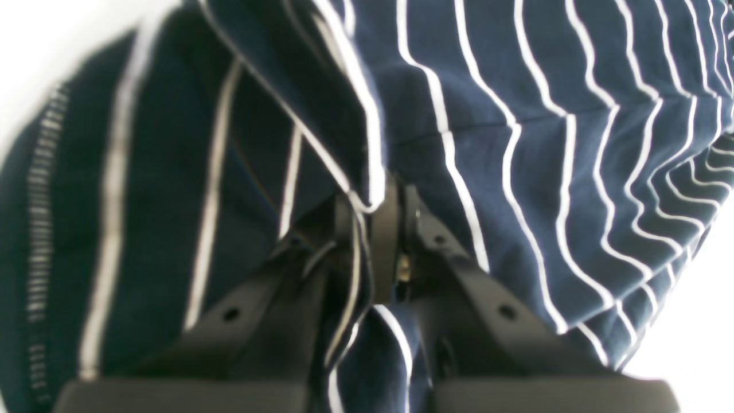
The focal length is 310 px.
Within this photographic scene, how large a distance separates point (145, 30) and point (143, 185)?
48mm

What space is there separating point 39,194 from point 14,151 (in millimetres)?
13

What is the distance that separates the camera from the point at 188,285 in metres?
0.10

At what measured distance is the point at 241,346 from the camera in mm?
55

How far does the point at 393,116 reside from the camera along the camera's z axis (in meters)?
0.12

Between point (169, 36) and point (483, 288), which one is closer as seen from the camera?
point (483, 288)

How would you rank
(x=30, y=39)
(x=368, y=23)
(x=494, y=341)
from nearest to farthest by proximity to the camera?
(x=494, y=341) < (x=30, y=39) < (x=368, y=23)

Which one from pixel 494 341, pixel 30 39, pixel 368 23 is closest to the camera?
pixel 494 341

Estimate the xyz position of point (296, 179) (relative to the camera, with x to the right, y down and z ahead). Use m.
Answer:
(-0.025, -0.010, 0.104)

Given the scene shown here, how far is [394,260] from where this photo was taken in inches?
3.89

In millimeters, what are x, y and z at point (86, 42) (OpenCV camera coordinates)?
(-83, -49, 89)

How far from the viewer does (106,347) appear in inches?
3.86

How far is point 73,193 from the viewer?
0.09 meters

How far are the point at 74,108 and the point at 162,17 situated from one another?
38 millimetres

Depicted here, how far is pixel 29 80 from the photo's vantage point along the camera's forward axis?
3.30 inches

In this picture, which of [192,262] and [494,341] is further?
[192,262]

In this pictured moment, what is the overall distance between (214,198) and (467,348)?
0.09 meters

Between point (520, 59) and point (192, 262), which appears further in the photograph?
point (520, 59)

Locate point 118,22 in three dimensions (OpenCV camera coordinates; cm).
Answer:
(-7.6, -5.6, 9.1)

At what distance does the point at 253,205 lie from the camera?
103 millimetres

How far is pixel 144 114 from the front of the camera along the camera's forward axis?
0.319 feet

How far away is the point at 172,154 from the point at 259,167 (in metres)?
0.03
